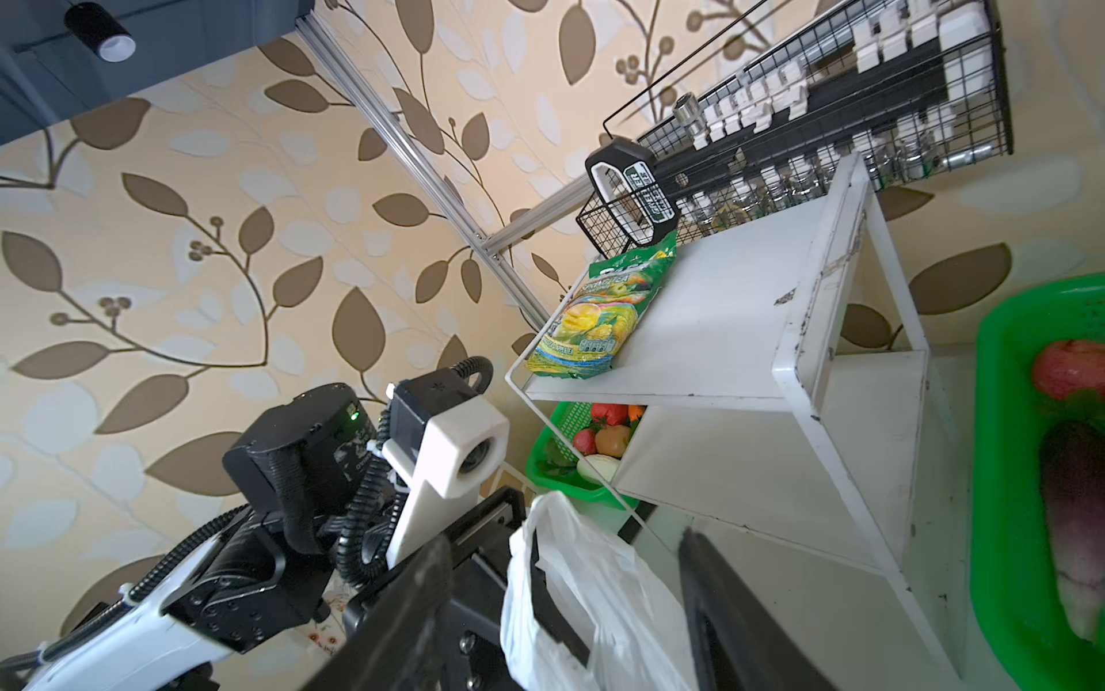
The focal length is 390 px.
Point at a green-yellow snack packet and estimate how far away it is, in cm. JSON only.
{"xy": [585, 337], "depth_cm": 35.7}
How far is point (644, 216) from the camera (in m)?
0.459
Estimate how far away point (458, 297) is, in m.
0.908
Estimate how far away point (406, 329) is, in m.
0.826
